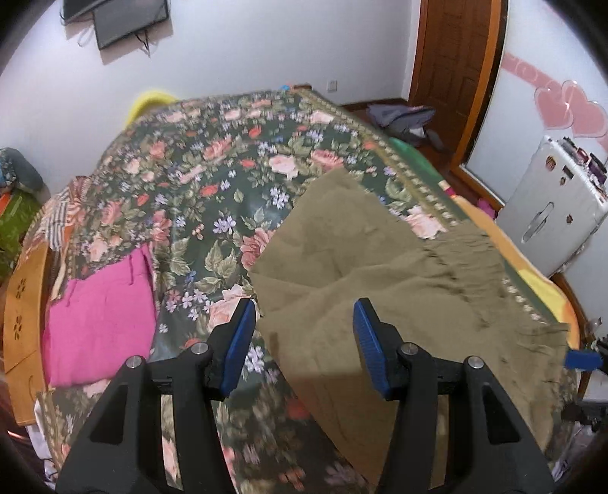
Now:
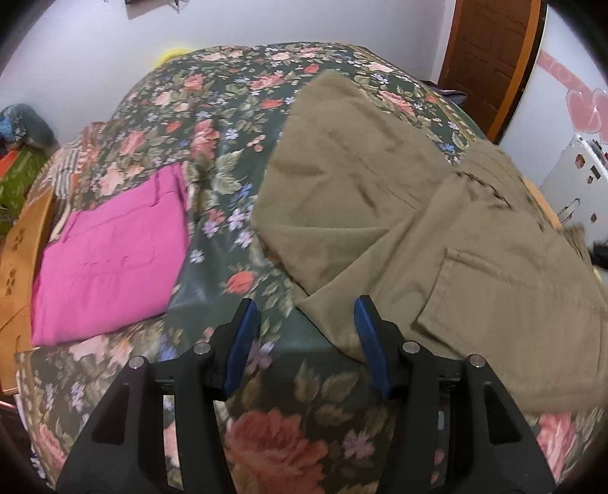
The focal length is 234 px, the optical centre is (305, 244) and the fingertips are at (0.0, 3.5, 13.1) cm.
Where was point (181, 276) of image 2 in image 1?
[154, 342]
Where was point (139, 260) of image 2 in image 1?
[126, 327]
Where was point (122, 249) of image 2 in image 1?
[113, 317]
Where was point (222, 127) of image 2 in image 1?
[174, 215]
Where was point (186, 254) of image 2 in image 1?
[156, 326]
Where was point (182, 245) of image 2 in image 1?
[153, 319]
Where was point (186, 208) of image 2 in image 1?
[153, 288]
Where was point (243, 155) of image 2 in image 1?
[190, 242]
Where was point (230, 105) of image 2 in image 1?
[179, 191]
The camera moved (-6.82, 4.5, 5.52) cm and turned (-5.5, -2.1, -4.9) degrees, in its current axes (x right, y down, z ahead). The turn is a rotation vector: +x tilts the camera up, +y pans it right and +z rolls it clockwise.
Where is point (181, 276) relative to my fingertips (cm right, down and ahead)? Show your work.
Same point in image 1: (154, 342)
Lens distortion: too large to triangulate
Depth by eye ~ 14.9 cm
Right of the camera ~ -8.8 cm
Down from the camera ~ 2.3 cm
From the fingertips = (right, down, depth) - fingertips = (-8.8, 2.3, 14.9) - (0.0, 3.5, 13.1) = (-8.8, -1.2, 1.8) cm
Between the fingers? no
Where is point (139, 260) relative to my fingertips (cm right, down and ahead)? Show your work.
Same point in image 1: (126, 327)
Lens distortion: too large to triangulate
Depth by eye ~ 15.7 cm
Right of the camera ~ -13.7 cm
Down from the camera ~ 1.3 cm
From the fingertips = (right, down, depth) - fingertips = (-13.7, 1.3, 15.7) - (0.0, 3.5, 13.1) = (-13.7, -2.2, 2.6) cm
Between the fingers? no
